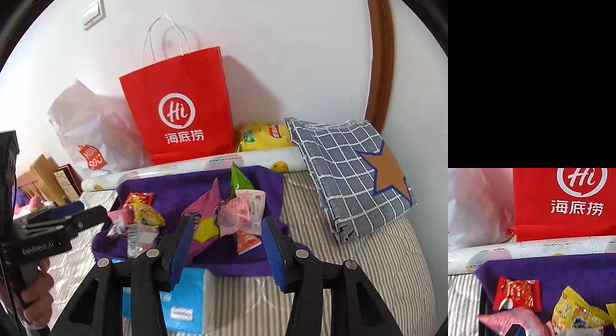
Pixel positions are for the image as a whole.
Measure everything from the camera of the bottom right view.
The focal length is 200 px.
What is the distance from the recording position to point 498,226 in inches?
15.19

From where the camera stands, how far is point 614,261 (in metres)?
0.328

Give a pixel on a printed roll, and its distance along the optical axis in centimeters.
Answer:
(556, 249), 33.0 centimeters

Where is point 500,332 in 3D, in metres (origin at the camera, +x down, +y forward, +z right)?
(0.095, 0.223, -0.042)

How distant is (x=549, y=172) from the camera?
0.302 m

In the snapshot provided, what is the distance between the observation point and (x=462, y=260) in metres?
0.325

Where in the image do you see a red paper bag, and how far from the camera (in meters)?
(579,175), 0.303 meters

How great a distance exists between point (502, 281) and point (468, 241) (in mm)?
104

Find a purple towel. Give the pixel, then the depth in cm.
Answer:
(588,274), 32.8 cm

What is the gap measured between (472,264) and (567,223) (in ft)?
0.619

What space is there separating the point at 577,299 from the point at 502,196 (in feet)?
0.999

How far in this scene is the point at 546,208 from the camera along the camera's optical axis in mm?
348

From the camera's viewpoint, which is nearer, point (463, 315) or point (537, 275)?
point (463, 315)

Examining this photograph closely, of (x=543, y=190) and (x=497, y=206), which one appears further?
(x=497, y=206)

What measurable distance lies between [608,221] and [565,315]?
226mm

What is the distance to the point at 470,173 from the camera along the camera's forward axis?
298 mm

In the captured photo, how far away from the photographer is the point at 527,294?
11.11 inches

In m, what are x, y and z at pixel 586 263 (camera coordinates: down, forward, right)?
(0.020, 0.328, 0.093)

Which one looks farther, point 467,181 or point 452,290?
point 452,290

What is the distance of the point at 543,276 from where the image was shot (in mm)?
323
